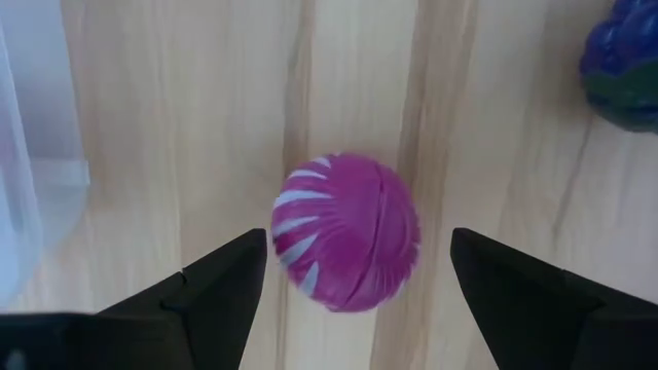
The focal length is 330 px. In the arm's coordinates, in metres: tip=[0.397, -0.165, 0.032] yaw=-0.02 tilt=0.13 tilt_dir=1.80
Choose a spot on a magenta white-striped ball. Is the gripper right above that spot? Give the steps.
Magenta white-striped ball: pixel (346, 232)
Spot straight below the gripper: (362, 246)
Gap right in the picture ≈ -0.005 m
Gap up in the picture ≈ 0.008 m
Picture right, in the arm's axes = (cos(yaw), sin(yaw)) = (cos(-0.02), sin(-0.02)) = (1.000, -0.020)
Picture up, in the arm's axes = (-sin(yaw), cos(yaw)) = (0.020, 1.000)
Move = gap right * picture right + gap up * picture up = -0.005 * (1.000, -0.020) + 0.008 * (0.020, 1.000) = (-0.005, 0.008) m
Target = tip + move = (0.397, -0.165) + (-0.005, 0.008) = (0.392, -0.157) m
Distance to move = sqrt((-0.005)^2 + 0.008^2) = 0.009 m
Lined up (within 0.02 m)? 0.009 < 0.02, so yes
